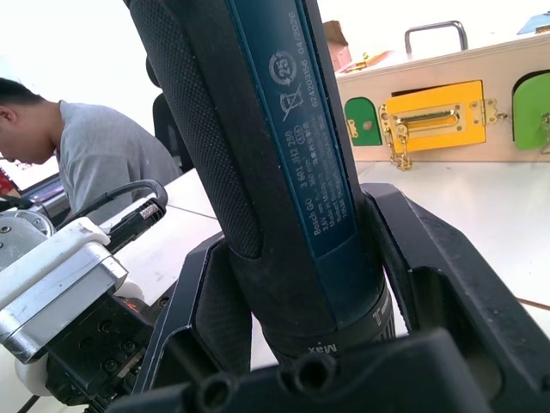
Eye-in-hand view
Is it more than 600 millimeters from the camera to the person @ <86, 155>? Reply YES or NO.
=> YES
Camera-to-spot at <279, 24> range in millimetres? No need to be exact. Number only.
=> 57
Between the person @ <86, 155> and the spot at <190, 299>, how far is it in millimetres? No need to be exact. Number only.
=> 902
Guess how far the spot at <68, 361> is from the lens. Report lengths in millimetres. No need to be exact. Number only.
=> 138
